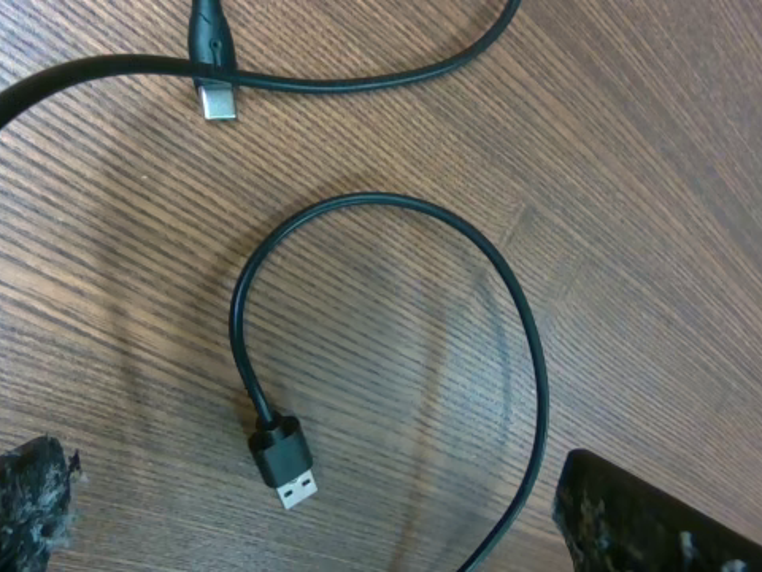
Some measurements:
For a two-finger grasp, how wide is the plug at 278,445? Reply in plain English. The estimated width of the plug at 278,445 is 1.5 cm.
